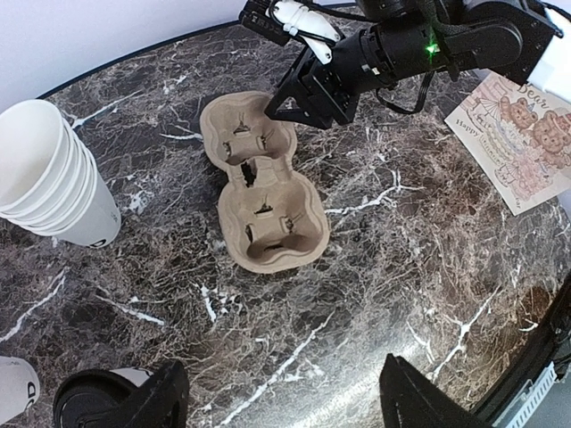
(1) Please determine how far apart the cup carrier at (263, 192) and pixel (531, 251) are. Round it.
Solution: About 47 centimetres.
(2) Taking pixel (169, 242) as the closer one, how much farther is pixel (386, 119)? Round it.
Solution: About 11 centimetres.
(3) Please verify whether the lens is less than 20 centimetres from pixel (491, 401). Return a boolean.
Solution: False
(4) Compute the depth of the cup carrier at (263, 192) in camera coordinates. Round it.
Solution: About 33 centimetres.
(5) What's the distance to pixel (211, 366) from the camera position? Round it.
Solution: About 29 centimetres.
(6) how far away is pixel (531, 251) from the camera in this shot
Round it.
Solution: About 40 centimetres.
